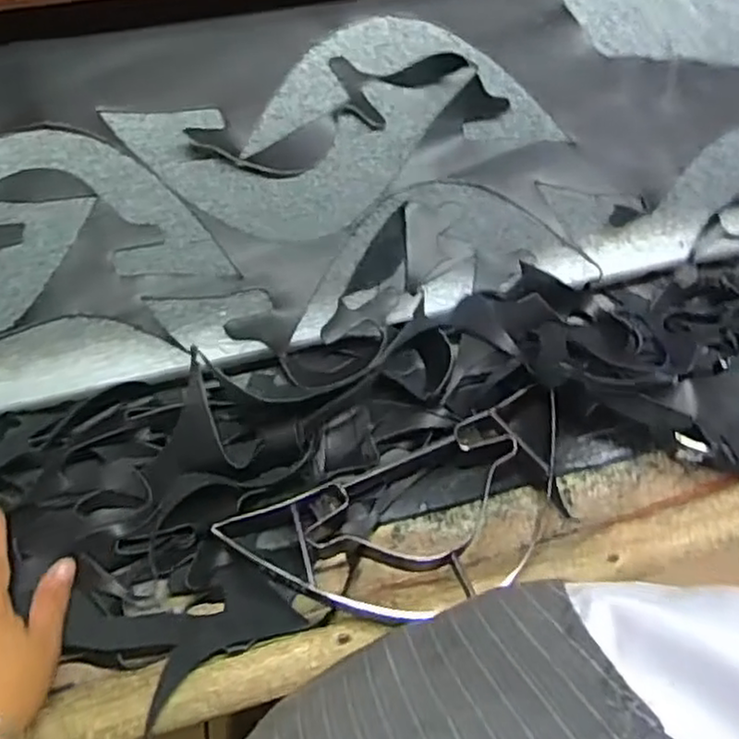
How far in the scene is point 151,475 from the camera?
1.645 feet

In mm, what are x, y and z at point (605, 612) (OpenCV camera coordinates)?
(94, 97, 285)

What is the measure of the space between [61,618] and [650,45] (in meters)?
0.65

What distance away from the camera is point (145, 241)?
0.53 meters

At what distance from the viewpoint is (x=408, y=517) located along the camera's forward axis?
53.5cm

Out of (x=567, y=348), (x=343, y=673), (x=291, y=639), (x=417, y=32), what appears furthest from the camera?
(x=417, y=32)

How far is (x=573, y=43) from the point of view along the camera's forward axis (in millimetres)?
616

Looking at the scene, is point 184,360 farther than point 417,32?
No

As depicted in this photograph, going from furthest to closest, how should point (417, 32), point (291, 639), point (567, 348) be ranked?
point (417, 32), point (567, 348), point (291, 639)

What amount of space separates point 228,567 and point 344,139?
1.105 feet

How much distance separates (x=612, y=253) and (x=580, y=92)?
0.15m

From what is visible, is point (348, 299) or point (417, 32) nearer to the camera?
point (348, 299)

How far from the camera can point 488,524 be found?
542 mm

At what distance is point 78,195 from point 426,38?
1.012 feet

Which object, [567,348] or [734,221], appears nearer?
[567,348]

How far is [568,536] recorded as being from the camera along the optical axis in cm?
53.8

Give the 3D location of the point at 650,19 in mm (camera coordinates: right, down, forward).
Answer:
(246, -306, 628)

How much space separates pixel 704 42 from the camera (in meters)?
0.63

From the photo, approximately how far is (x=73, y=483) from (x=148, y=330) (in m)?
0.12

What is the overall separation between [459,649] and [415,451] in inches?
9.50

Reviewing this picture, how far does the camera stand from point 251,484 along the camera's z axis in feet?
1.74

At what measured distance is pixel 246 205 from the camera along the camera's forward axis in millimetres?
548

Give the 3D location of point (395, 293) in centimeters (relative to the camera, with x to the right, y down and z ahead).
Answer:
(2.0, -5.8, 54.6)
